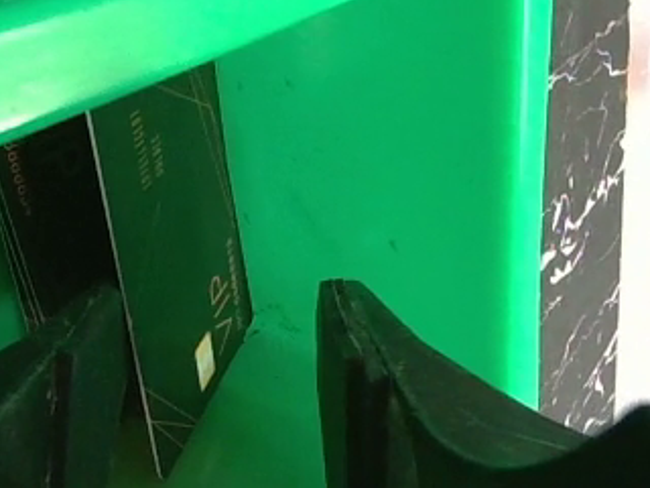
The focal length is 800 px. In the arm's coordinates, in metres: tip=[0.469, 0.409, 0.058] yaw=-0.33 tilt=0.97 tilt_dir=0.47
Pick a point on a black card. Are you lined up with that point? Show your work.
Black card: pixel (167, 245)
Spot straight below the gripper: (162, 271)
Offset right in the image ≈ 0.003 m
Offset up in the image ≈ 0.004 m
Image right, in the arm's axes = (cos(yaw), sin(yaw)) = (cos(-0.33), sin(-0.33)) = (0.946, -0.324)
Image up, in the arm's axes = (-sin(yaw), cos(yaw)) = (0.324, 0.946)
Move = offset right × image right + offset up × image up = 0.003 × (0.946, -0.324) + 0.004 × (0.324, 0.946) = (0.004, 0.003) m
New position = tip + move = (0.469, 0.409) + (0.004, 0.003) = (0.473, 0.412) m
Length of the move = √(0.004² + 0.003²) = 0.005 m
Lined up (within 0.02 m)? 0.005 < 0.02, so yes
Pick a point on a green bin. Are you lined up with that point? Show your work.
Green bin: pixel (427, 74)
Spot straight below the gripper: (162, 271)
Offset right in the image ≈ 0.021 m
Offset up in the image ≈ 0.041 m
Image right, in the arm's axes = (cos(yaw), sin(yaw)) = (cos(-0.33), sin(-0.33)) = (0.946, -0.324)
Image up, in the arm's axes = (-sin(yaw), cos(yaw)) = (0.324, 0.946)
Move = offset right × image right + offset up × image up = 0.021 × (0.946, -0.324) + 0.041 × (0.324, 0.946) = (0.033, 0.032) m
New position = tip + move = (0.469, 0.409) + (0.033, 0.032) = (0.502, 0.441) m
Length of the move = √(0.033² + 0.032²) = 0.046 m
Lined up (within 0.02 m)? 0.046 ≥ 0.02, so no
